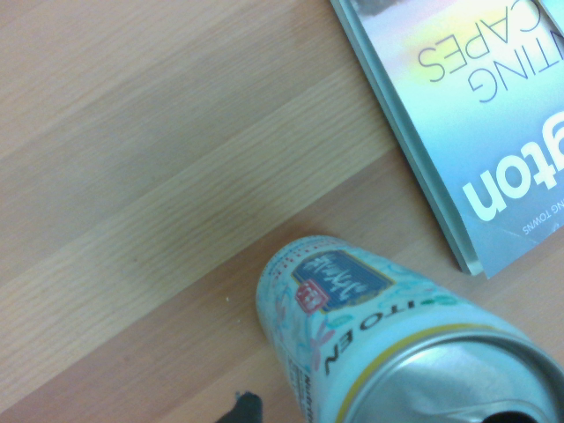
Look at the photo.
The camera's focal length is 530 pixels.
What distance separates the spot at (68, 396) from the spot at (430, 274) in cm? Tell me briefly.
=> Around 16.7 centimeters.
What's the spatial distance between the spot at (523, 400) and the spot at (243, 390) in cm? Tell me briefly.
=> Roughly 15.0 centimeters.
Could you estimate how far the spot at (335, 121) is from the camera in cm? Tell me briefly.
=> It's roughly 23.9 centimeters from the lens.
